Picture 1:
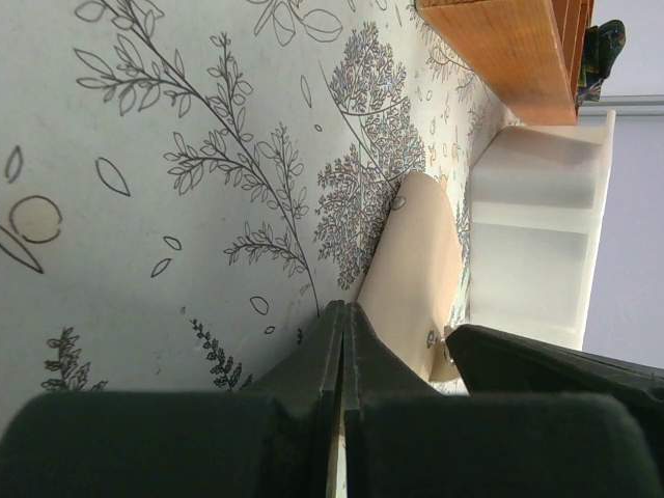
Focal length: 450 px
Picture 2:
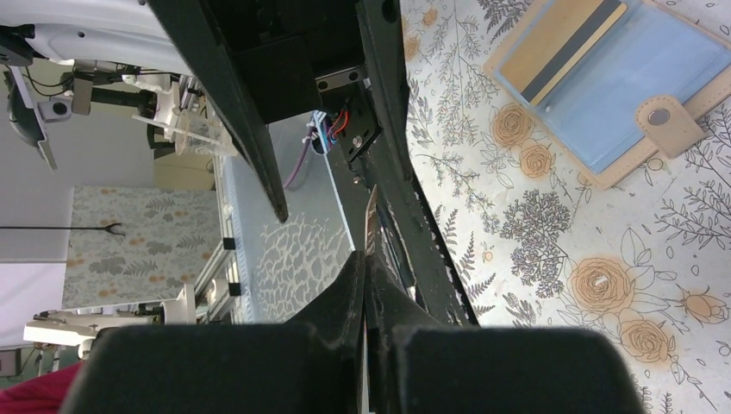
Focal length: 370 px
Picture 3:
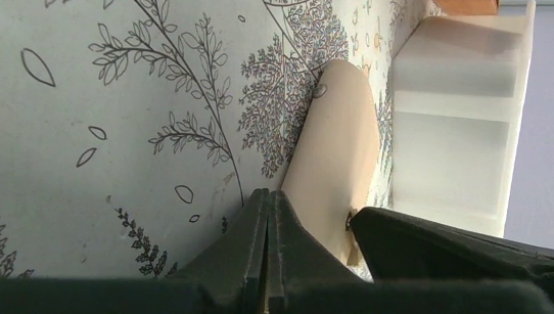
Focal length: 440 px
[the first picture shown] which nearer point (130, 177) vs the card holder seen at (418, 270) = point (130, 177)
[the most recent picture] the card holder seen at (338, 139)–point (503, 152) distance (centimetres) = 14.8
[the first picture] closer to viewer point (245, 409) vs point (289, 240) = point (245, 409)
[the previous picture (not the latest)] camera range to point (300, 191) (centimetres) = 60.6
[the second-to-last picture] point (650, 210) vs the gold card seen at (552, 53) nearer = point (650, 210)
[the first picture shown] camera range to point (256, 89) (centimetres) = 10.7
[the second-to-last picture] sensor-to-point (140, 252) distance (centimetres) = 196.6
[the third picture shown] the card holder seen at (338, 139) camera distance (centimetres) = 17.8
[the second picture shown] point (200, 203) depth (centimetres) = 225.4
